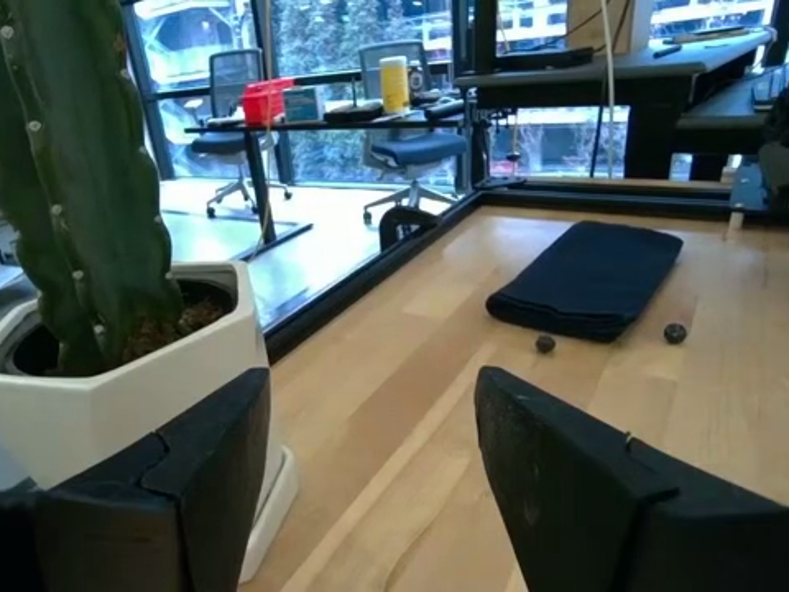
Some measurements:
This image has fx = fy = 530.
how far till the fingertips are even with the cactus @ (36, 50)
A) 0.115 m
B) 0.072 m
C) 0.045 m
A)
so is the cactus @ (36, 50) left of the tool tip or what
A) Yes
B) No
A)
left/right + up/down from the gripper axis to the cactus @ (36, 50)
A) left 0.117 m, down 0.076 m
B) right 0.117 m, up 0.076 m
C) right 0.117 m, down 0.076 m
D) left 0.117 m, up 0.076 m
D)
